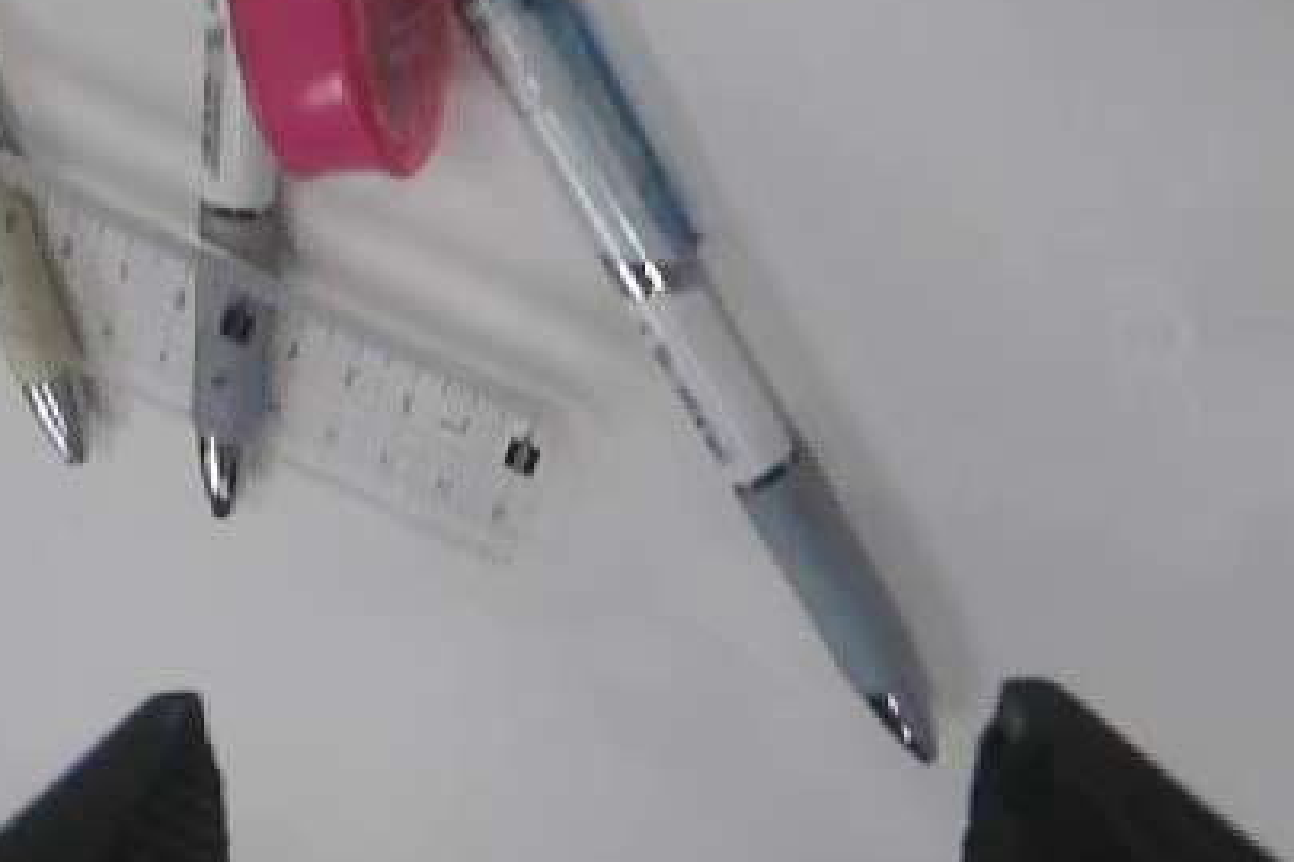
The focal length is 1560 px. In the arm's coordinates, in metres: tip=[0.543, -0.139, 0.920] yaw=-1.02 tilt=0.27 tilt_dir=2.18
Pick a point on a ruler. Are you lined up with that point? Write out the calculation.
Ruler: pixel (385, 416)
Where the gripper would land: (798, 218)
Offset right in the picture: about -0.062 m
Offset up in the picture: about -0.034 m
Picture right, in the arm's axes = (cos(yaw), sin(yaw)) = (cos(-1.02), sin(-1.02)) = (0.523, -0.852)
Picture up, in the arm's axes = (-sin(yaw), cos(yaw)) = (0.852, 0.523)
Move = offset right * picture right + offset up * picture up = -0.062 * (0.523, -0.852) + (-0.034) * (0.852, 0.523) = (-0.061, 0.035) m
Target = tip + move = (0.543, -0.139) + (-0.061, 0.035) = (0.482, -0.104) m
Length of the move = sqrt((-0.061)^2 + 0.035^2) = 0.070 m
Lined up (within 0.02 m)? 0.070 >= 0.02, so no
